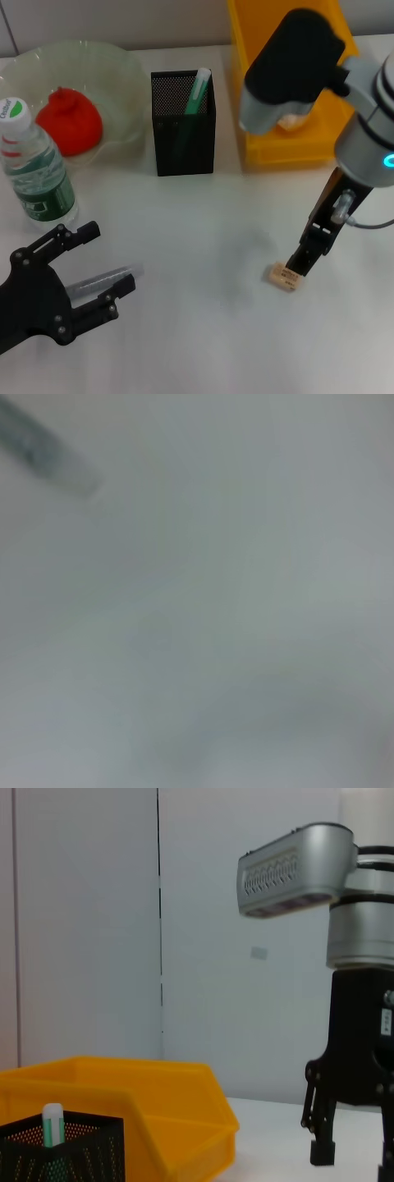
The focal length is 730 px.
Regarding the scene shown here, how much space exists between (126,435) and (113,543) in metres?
0.04

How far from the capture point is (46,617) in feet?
0.85

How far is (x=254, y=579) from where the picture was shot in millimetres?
259

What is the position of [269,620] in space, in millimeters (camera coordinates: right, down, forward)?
(26, 10, 256)

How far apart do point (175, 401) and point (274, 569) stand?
0.07 metres

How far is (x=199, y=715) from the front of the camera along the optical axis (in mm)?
251

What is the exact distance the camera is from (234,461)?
26.8 cm

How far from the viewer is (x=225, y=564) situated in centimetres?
26.1

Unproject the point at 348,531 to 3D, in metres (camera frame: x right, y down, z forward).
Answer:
(0.054, -0.021, 0.262)

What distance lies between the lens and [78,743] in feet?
0.82

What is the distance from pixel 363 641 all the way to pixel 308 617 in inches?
0.81

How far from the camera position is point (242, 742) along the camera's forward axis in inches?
9.78

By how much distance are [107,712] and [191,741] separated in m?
0.03

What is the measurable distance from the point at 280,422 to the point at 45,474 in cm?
8.7

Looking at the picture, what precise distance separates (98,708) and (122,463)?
0.09 meters

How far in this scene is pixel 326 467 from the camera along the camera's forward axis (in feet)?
0.88

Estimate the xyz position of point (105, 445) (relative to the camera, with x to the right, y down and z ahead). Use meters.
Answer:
(-0.033, -0.053, 0.271)

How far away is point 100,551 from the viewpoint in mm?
263
